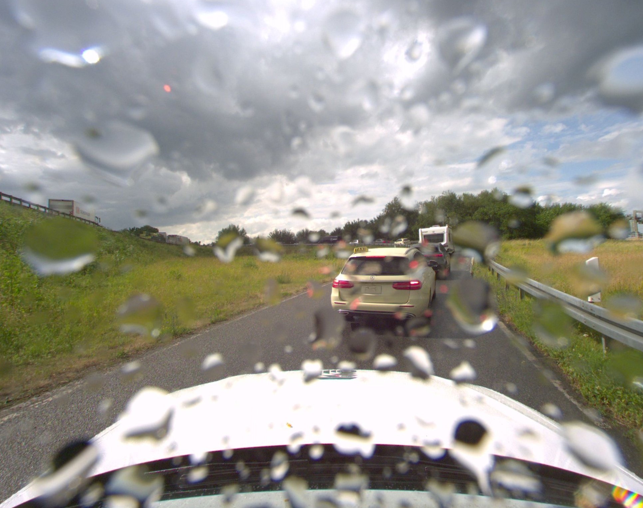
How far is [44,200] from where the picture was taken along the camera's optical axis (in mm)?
38182

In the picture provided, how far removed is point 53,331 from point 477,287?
10934 millimetres

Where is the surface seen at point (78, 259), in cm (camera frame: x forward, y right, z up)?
(1489, -1103, -22)

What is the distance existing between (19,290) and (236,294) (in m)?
5.49

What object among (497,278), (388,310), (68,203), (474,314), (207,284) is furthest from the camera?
(68,203)

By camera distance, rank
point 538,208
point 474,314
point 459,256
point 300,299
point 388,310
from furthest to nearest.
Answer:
point 538,208, point 459,256, point 300,299, point 474,314, point 388,310

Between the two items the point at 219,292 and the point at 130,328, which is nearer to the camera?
the point at 130,328

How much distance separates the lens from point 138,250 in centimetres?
4006

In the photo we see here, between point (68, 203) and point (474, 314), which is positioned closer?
point (474, 314)

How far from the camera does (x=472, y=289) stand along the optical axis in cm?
1022

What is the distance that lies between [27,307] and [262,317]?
5.09 metres

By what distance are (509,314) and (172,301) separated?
30.6 ft

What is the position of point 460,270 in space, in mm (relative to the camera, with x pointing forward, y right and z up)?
(16130, 7009, -816)

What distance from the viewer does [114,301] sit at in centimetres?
995

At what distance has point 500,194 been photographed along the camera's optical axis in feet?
222

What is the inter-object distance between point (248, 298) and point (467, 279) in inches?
333

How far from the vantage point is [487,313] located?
271 inches

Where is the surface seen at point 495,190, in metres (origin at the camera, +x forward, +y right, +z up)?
(73.88, 40.33, 14.54)

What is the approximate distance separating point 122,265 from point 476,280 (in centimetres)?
2060

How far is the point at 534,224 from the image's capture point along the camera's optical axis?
63.2 m

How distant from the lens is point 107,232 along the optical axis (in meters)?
36.9

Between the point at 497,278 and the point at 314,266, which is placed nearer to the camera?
the point at 497,278

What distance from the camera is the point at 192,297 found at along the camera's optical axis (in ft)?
36.2
